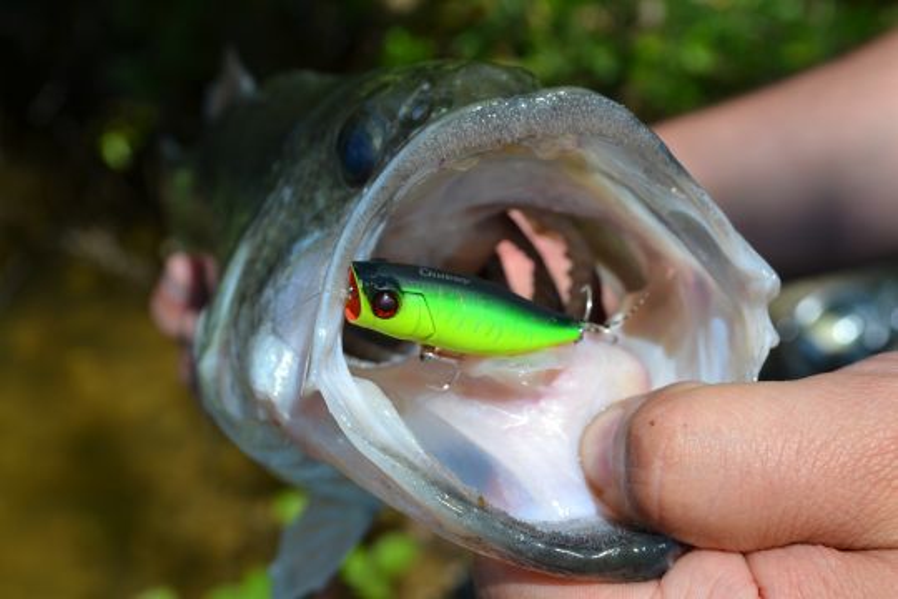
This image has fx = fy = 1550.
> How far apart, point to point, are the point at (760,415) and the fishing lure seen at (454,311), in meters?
Somewhere around 0.065 m.
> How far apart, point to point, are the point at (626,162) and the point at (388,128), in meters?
Somewhere around 0.066 m.
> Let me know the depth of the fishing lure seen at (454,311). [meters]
Depth: 0.317 m.
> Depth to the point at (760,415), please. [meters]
Roughly 0.295 m from the viewpoint.
